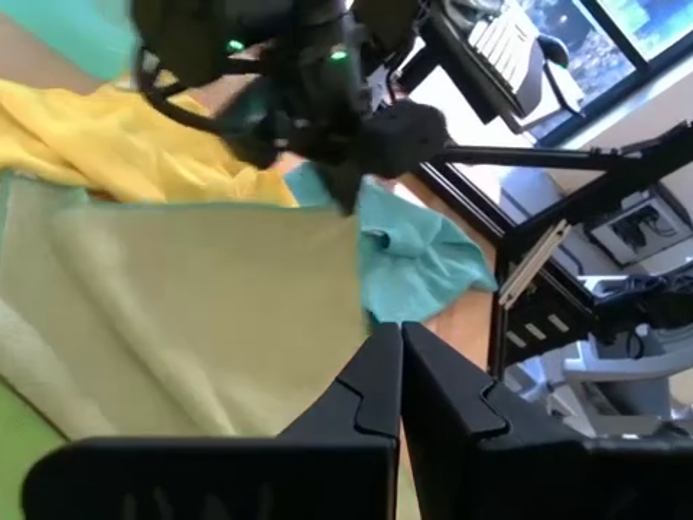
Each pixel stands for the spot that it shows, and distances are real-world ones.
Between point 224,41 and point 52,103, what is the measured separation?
9.28 inches

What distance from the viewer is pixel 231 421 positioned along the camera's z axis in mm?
365

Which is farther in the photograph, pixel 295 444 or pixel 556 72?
pixel 556 72

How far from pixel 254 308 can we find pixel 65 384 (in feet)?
0.511

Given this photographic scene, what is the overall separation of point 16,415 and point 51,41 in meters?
0.325

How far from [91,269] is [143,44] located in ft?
0.573

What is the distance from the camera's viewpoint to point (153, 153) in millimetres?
436

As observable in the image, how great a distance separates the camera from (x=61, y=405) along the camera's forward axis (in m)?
0.303

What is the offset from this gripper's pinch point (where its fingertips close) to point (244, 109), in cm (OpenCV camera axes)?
(-7.7, -11.7, 19.4)

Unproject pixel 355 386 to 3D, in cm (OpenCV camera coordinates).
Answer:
(0.1, 1.9, 7.1)

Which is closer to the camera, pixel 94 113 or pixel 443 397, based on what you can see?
pixel 443 397

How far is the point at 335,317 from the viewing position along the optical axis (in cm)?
47.1

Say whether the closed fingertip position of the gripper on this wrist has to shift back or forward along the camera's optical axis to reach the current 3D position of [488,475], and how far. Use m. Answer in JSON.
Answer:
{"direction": "back", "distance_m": 0.056}

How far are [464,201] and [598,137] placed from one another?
277.6 centimetres

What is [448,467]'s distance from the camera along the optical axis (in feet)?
0.225

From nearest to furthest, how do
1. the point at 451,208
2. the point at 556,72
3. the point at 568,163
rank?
the point at 568,163 < the point at 451,208 < the point at 556,72

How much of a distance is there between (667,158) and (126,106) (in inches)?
24.02

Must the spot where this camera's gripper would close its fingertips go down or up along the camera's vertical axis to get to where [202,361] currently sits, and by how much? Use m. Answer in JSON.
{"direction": "down", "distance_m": 0.061}

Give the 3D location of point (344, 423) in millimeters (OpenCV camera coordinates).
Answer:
(0, 21, 61)

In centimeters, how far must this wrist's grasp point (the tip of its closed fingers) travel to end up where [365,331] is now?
38.3

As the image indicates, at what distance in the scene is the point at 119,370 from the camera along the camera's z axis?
1.094 ft

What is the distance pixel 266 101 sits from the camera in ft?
0.981

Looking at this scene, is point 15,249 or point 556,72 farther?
point 556,72

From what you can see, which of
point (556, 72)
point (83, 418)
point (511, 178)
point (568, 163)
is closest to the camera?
point (83, 418)

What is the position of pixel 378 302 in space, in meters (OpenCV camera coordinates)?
(0.035, 0.046, 0.505)

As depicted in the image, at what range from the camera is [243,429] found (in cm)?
36.6

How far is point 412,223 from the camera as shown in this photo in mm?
601
